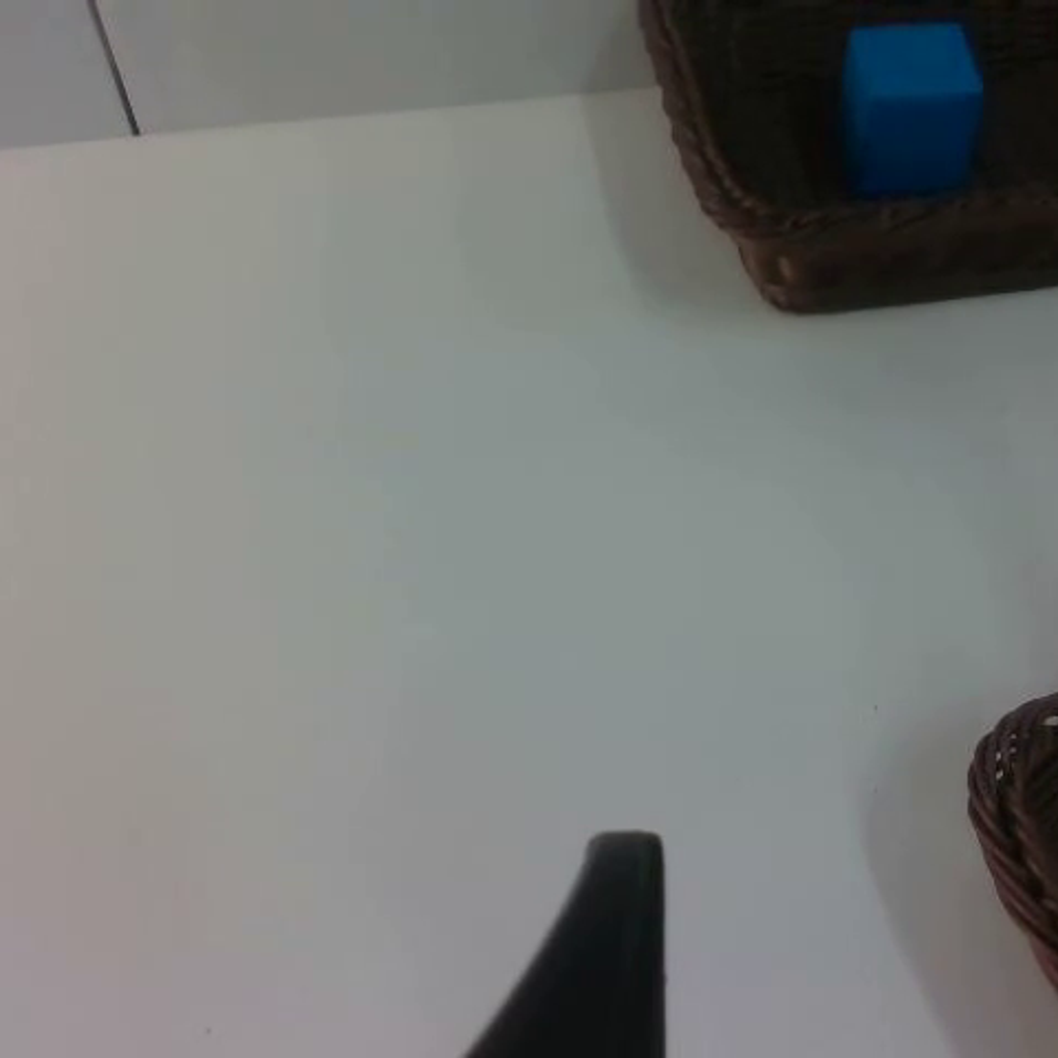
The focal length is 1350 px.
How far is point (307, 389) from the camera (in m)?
0.562
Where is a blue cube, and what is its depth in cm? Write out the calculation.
Position in the image: (911, 87)
Edges: (843, 109), (979, 109)
Size in pixels = 979 − 843 = 136 px
Actual size ≈ 5.7 cm
Depth = focal length × actual size / size in pixels = 1350 × 5.7 / 136 = 56.6 cm
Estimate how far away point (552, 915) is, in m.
0.433
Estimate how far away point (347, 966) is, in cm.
42.2
